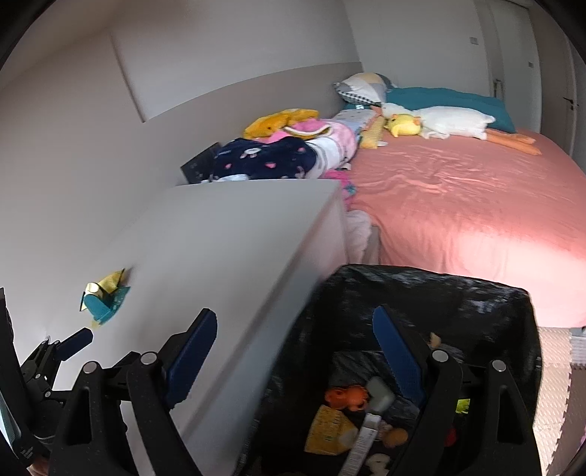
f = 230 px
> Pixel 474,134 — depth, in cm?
94.4
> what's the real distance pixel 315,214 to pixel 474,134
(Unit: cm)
137.0
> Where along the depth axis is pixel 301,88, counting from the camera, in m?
1.070
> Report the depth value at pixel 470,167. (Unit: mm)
766
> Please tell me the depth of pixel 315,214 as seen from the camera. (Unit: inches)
11.8
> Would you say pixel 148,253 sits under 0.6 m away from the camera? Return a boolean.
True
